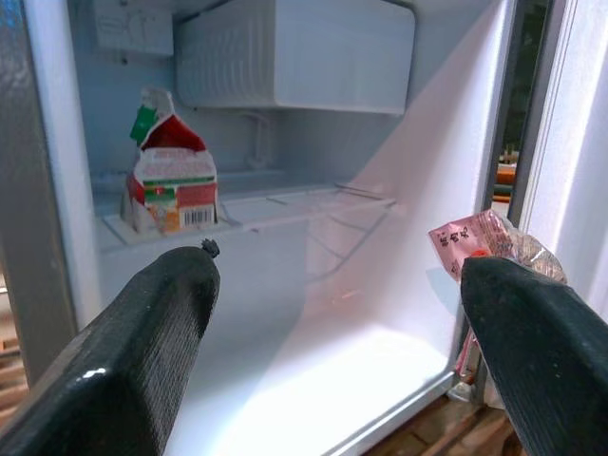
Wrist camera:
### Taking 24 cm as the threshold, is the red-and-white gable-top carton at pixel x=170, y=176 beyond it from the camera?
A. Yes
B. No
A.

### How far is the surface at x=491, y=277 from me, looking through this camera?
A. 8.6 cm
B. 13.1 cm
A.

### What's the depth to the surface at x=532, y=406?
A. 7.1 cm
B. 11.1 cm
A.

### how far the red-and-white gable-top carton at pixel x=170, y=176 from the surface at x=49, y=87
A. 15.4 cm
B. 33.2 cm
A.

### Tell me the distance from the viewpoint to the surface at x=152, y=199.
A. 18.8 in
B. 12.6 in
B.

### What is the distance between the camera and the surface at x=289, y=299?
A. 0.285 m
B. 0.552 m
B.

